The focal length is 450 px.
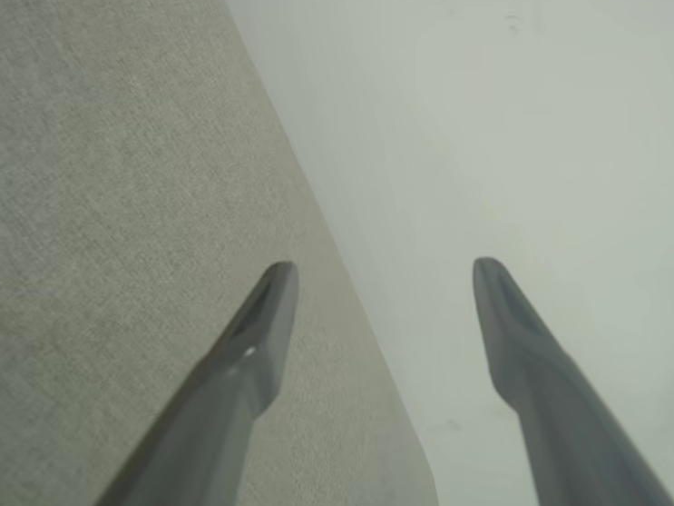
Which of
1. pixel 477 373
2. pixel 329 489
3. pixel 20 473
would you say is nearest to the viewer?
pixel 20 473

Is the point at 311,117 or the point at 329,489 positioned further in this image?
the point at 311,117

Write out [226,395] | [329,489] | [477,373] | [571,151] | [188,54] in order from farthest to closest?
1. [477,373]
2. [571,151]
3. [329,489]
4. [188,54]
5. [226,395]

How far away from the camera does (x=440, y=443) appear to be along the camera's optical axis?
998 millimetres

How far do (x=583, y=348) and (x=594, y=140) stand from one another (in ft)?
1.351

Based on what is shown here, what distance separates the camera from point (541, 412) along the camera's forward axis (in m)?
0.067

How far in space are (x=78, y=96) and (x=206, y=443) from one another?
0.637 feet

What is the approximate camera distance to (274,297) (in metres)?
0.094

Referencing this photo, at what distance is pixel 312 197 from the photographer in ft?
1.502

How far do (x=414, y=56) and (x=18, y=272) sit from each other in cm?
50.9

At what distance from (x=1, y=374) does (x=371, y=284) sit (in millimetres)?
634

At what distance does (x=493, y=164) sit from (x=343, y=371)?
0.379 metres

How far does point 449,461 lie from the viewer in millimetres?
1029

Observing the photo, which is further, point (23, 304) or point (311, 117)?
point (311, 117)

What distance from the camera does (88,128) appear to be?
209 millimetres

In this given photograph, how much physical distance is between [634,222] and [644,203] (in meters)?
0.034

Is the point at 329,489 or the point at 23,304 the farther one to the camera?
the point at 329,489

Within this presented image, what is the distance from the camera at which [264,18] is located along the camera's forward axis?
56.6 cm

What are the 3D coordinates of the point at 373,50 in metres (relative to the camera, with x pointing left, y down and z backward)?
(-0.046, -0.260, -0.561)

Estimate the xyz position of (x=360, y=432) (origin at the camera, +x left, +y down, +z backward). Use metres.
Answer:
(-0.023, 0.171, -0.425)

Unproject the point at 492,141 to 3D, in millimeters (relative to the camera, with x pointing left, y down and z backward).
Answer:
(-217, -157, -597)

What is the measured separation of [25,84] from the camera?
186mm

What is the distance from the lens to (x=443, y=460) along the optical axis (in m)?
1.032
